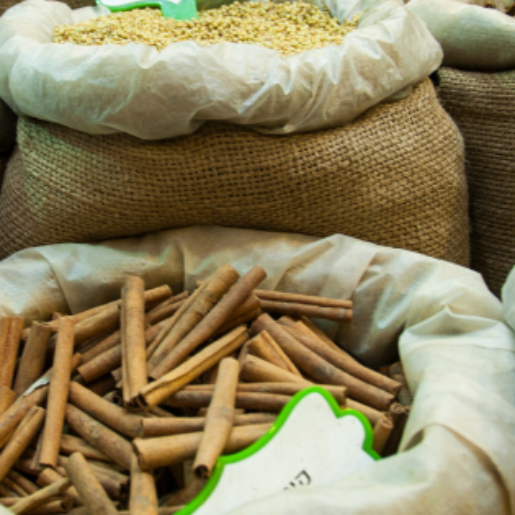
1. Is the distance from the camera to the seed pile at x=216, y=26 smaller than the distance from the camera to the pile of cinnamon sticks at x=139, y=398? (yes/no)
No.
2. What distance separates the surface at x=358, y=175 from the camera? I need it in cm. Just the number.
103.5
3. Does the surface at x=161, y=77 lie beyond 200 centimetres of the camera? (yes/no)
No.
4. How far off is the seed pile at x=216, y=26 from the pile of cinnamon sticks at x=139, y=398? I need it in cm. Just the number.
33.7
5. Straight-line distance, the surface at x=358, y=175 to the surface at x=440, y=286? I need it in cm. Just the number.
10.8
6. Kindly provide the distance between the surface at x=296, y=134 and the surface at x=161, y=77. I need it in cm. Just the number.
10.8
